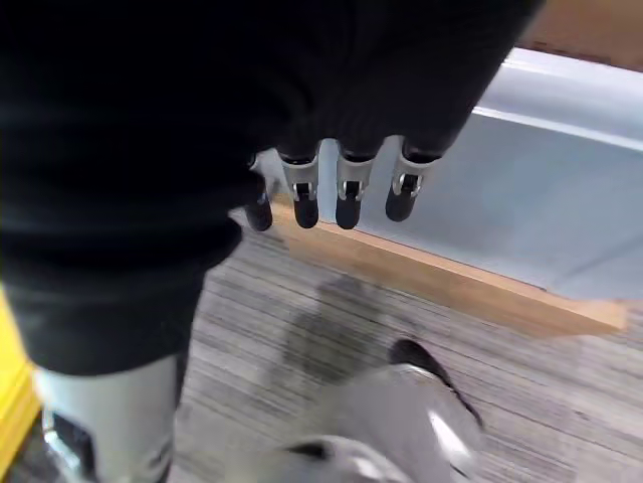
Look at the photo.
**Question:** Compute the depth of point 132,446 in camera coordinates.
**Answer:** About 9.1 cm.

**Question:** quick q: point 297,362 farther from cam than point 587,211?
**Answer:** Yes.

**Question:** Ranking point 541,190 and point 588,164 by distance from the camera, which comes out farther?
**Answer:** Point 541,190.

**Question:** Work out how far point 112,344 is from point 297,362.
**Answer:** About 52.6 cm.

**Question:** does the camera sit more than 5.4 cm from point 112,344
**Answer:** Yes.

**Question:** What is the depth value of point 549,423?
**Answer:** About 47.2 cm.

